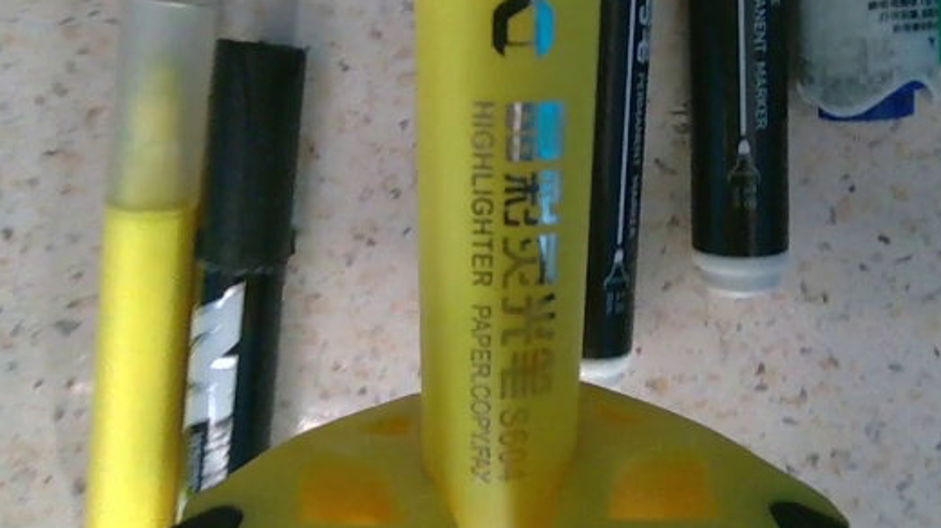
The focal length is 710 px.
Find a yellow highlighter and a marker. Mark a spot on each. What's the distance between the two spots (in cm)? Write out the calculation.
Yellow highlighter: at (167, 37), depth ≈ 11.8 cm
Marker: at (259, 78), depth ≈ 11.5 cm
Offset in the image plane ≈ 1.8 cm
Depth offset = 11.8 - 11.5 = 0.3 cm
Straight-line distance = √(offset in the image plane² + depth offset²) = √(1.8² + 0.3²) = 1.8 cm
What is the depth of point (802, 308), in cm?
12.6
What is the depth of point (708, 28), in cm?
10.7
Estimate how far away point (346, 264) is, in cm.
13.1
